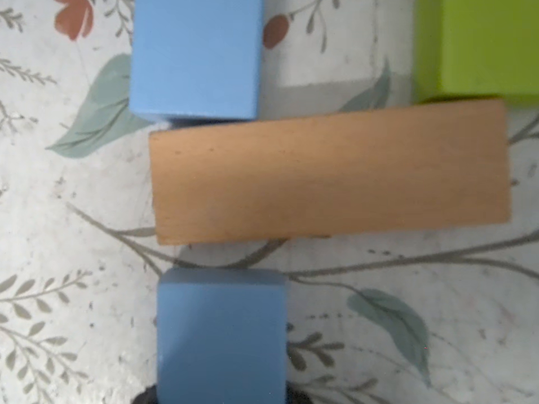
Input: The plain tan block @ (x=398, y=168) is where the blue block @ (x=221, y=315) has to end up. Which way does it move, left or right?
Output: right
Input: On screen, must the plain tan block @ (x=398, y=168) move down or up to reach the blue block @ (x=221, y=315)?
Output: down
